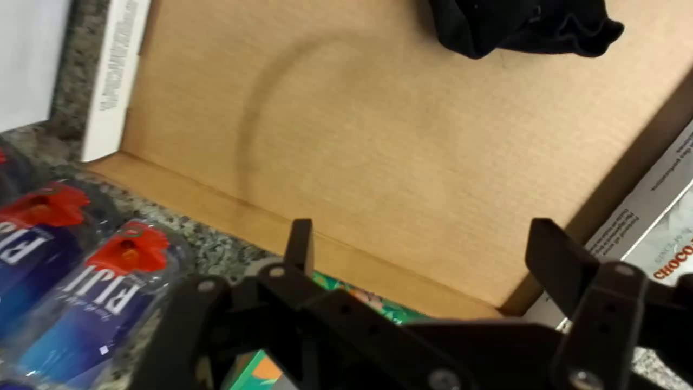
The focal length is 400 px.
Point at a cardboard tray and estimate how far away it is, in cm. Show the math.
Position in the image: (309, 112)
Endpoints: (85, 158), (656, 158)
Apparent size = 656 − 85 = 571 px
Real size ≈ 43.0 cm
Depth = focal length × real size / apparent size = 400 × 43.0 / 571 = 30.1 cm
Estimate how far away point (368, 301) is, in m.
0.325
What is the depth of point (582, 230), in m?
0.330
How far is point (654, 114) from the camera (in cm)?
29.2
